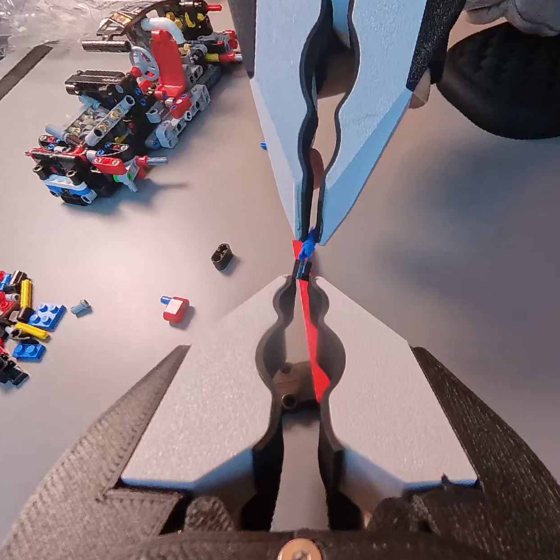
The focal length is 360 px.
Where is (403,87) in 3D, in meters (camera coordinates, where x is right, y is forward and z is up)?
(0.045, 0.135, 0.068)

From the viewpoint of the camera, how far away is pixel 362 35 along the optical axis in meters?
0.137

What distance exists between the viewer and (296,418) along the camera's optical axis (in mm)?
163

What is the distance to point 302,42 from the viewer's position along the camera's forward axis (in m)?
0.142

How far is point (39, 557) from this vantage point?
0.173 ft

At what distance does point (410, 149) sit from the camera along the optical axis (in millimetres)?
262

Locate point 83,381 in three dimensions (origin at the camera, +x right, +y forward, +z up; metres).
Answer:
(-0.105, 0.199, -0.056)

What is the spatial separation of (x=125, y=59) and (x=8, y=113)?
133 millimetres

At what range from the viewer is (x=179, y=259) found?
0.787 ft

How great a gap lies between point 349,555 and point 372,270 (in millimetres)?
170

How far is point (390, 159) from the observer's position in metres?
0.259

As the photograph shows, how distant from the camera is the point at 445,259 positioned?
0.200 metres

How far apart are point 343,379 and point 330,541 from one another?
0.038m

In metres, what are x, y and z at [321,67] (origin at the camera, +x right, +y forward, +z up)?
(0.020, 0.168, 0.091)

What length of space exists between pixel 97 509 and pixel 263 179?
0.789ft

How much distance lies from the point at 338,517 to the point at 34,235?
279 mm

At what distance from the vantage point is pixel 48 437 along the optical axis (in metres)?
0.183
